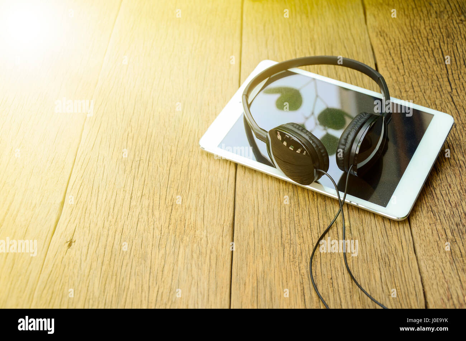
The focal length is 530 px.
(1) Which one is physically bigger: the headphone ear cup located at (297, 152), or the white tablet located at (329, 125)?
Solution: the white tablet
